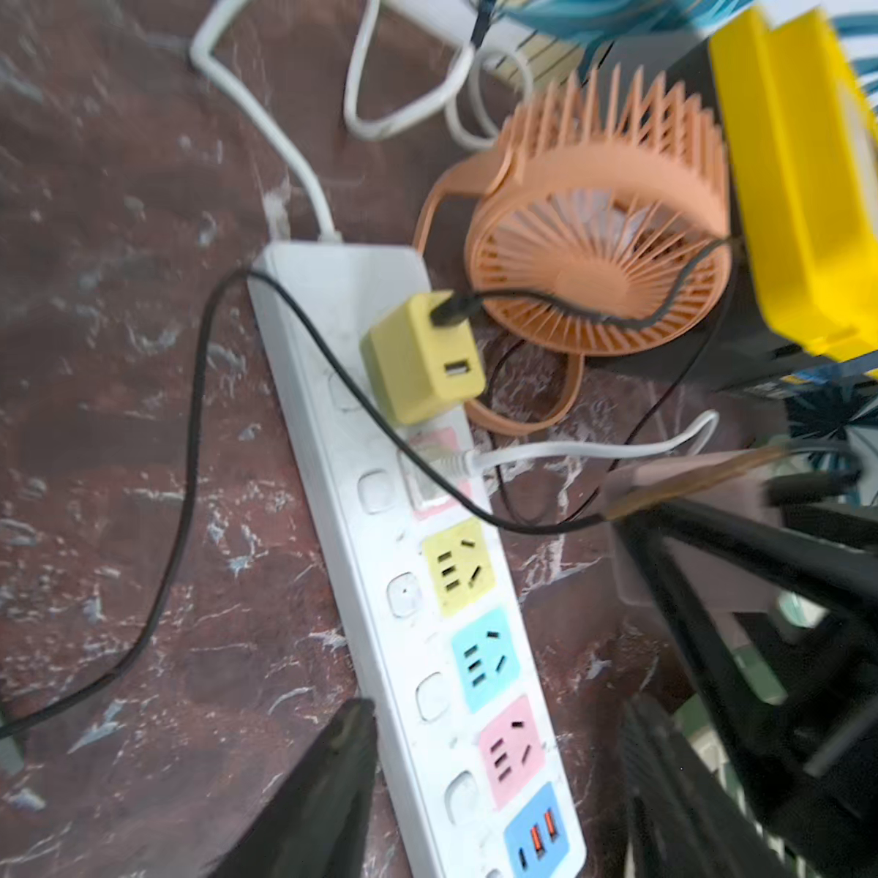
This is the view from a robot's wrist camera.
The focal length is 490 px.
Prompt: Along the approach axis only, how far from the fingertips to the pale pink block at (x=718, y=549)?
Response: 0.040 meters

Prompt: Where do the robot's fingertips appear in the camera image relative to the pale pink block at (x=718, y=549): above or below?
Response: below

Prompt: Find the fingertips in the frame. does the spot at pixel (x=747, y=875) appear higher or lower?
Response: lower

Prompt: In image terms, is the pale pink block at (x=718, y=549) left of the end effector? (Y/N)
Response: N

